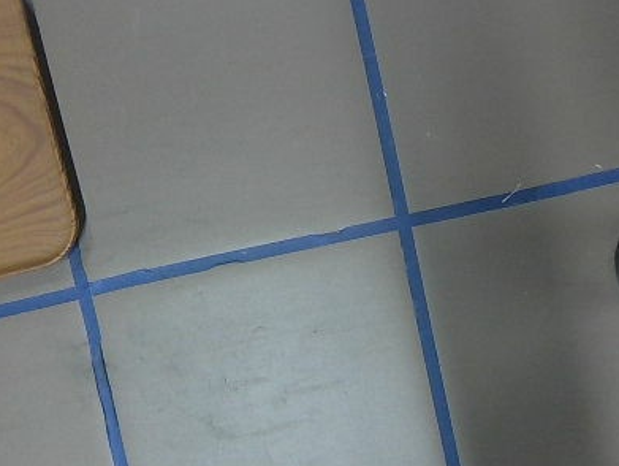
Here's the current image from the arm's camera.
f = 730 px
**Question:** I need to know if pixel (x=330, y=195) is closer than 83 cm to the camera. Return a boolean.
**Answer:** true

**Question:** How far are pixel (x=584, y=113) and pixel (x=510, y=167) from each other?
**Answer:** It's about 6.5 cm.

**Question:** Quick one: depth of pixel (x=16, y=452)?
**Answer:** I'd estimate 55.9 cm.

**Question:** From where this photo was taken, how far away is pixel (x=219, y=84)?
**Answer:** 54.0 cm or so.

